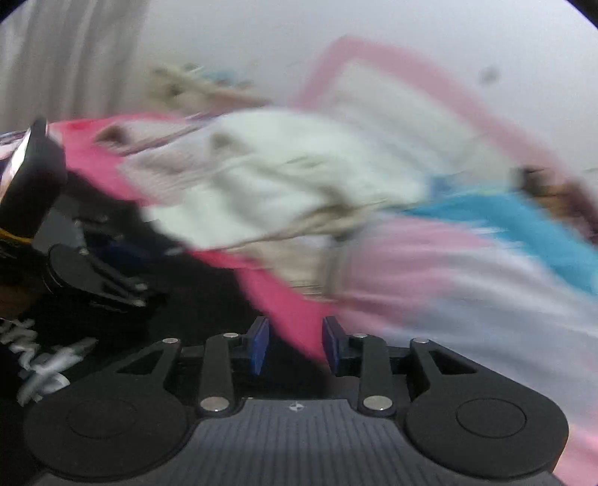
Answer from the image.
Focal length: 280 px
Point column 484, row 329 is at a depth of 0.126 m.
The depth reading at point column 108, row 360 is 0.182 m.
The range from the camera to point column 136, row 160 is 0.395 m.
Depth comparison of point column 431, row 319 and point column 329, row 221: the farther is point column 329, row 221.
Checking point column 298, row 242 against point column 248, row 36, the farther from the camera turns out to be point column 248, row 36.
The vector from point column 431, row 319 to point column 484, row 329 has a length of 0.039 m.
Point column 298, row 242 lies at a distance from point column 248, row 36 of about 1.439 m.
